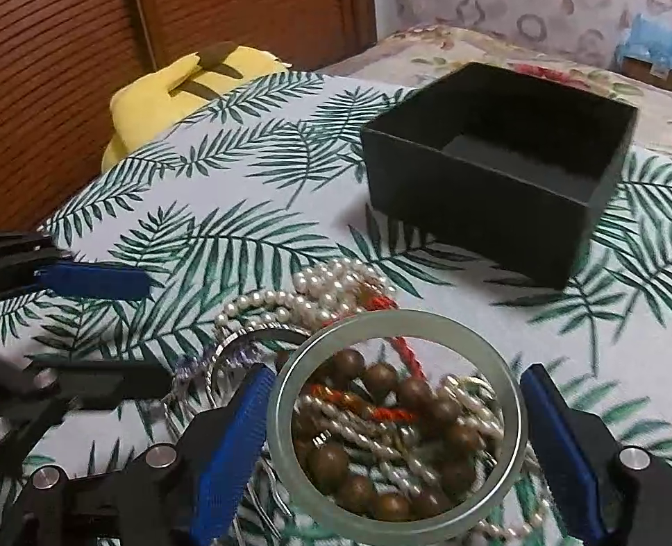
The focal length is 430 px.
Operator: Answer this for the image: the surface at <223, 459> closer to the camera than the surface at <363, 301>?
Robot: Yes.
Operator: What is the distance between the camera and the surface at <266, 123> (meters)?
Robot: About 0.375 m.
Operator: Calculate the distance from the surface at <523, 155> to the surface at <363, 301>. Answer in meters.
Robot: About 0.172 m.
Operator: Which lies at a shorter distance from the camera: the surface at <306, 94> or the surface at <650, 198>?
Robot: The surface at <650, 198>.
